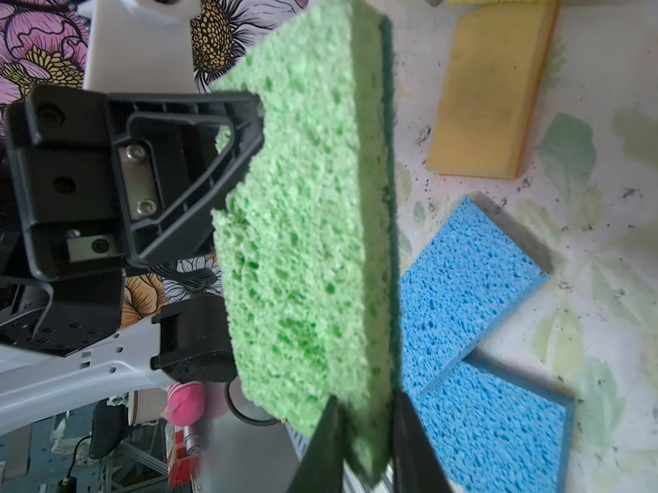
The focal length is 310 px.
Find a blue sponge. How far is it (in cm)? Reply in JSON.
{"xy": [470, 279], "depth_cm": 21.3}
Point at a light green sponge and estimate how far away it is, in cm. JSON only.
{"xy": [304, 238], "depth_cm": 9.1}
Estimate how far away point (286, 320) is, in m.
0.102
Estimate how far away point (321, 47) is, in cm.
7.4
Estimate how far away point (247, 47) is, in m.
0.539
